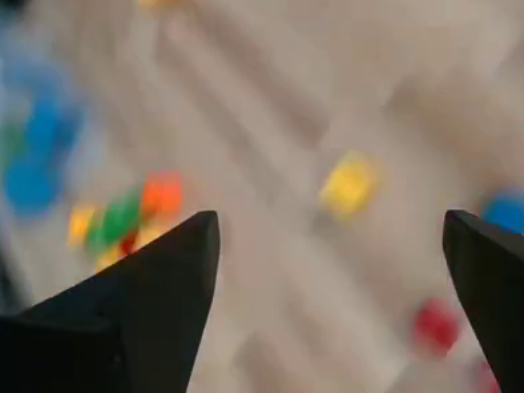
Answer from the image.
Q: Please, the length of the small yellow cube at (347, 191) (cm)? Return JSON.
A: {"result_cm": 5.6}
Q: Judging by the image, how wide do you think the small yellow cube at (347, 191) is (cm)? Return JSON.
A: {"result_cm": 4.0}
Q: Along the viewing direction, how far away is the small yellow cube at (347, 191) (cm)? Return JSON.
A: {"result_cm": 37.7}
